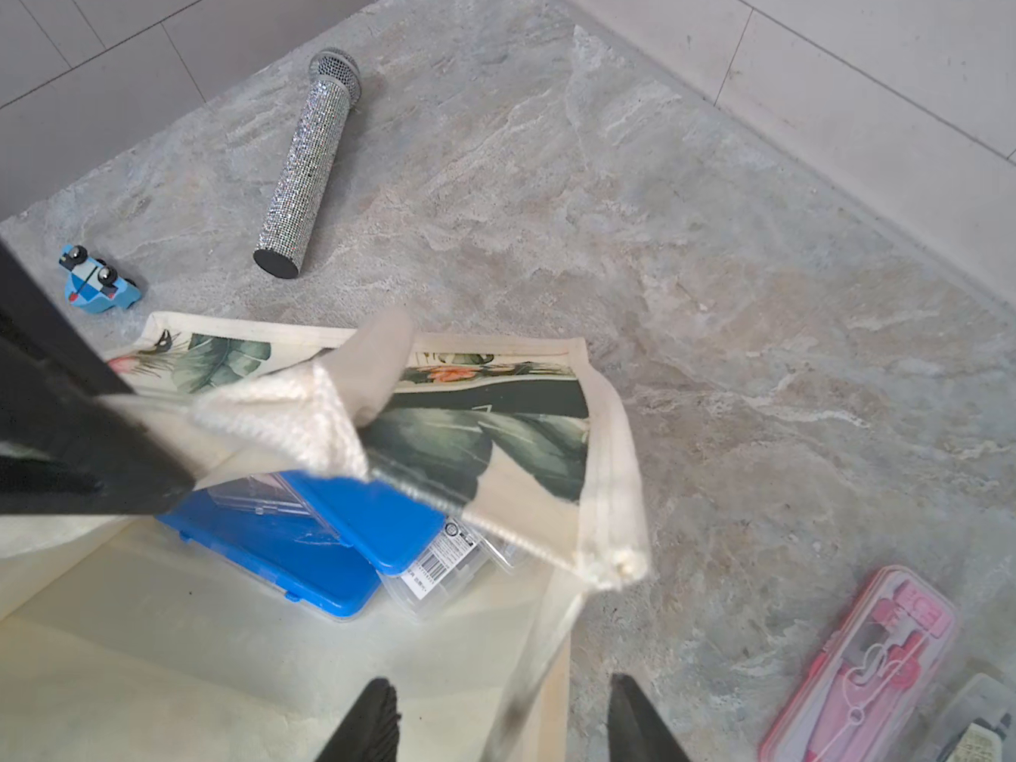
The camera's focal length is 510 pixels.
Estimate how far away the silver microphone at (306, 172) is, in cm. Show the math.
Physical size: about 23.5 cm
Edges: (276, 277), (343, 51)
Size in the image = sqrt((343 - 276)^2 + (277 - 51)^2) = 236 px
Depth = focal length * physical size / size in the image = 510 * 23.5 / 236 = 50.8 cm
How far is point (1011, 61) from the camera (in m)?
0.352
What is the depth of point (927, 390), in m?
0.402
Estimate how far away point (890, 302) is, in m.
0.432
